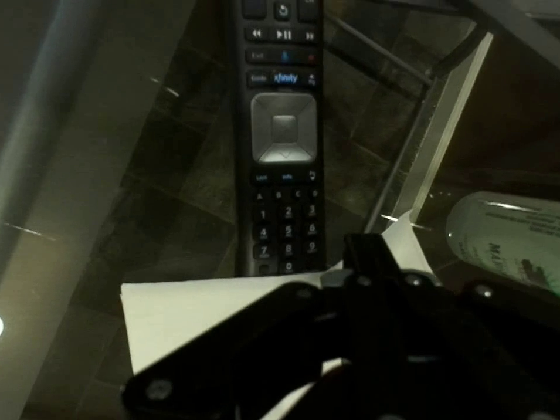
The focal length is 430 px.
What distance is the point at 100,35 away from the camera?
0.21 metres

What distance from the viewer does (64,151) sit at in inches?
8.28

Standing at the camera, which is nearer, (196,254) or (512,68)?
(196,254)

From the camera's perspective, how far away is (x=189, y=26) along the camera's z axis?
0.21 meters

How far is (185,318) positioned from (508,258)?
0.600 ft

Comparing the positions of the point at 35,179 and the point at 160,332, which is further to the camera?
the point at 160,332

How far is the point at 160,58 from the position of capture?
21.5 cm

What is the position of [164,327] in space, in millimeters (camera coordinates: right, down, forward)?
(-63, 64, 236)

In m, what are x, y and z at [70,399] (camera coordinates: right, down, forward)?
(-0.113, 0.102, 0.232)

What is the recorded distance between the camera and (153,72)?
0.21m

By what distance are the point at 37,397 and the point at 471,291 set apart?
0.735 feet

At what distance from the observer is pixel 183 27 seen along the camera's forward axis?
21.5 cm

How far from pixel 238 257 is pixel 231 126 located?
71mm

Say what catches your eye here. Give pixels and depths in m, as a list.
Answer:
- remote (284, 132): 0.215 m

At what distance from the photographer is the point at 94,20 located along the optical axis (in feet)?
0.67

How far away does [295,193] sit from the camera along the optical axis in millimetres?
223

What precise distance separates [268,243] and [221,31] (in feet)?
0.36

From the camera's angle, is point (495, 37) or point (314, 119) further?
point (495, 37)
